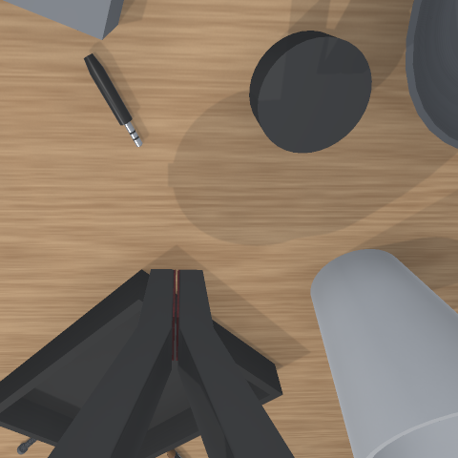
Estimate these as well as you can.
By how much, and which way, is the plug off to the side of the gripper?
A) 3.1 cm to the right
B) 3.1 cm to the left
B) 3.1 cm to the left
Find the left/right offset of the cup relative to the tips of the gripper.
A) 10.3 cm to the right
B) 10.3 cm to the left
A) 10.3 cm to the right
Please report the distance between the lens and the cup.
A) 16.6 cm
B) 29.0 cm
A) 16.6 cm
Is the bolt at column 25, row 446 positioned to the left or right of the gripper in this frame?
A) left
B) right
A) left
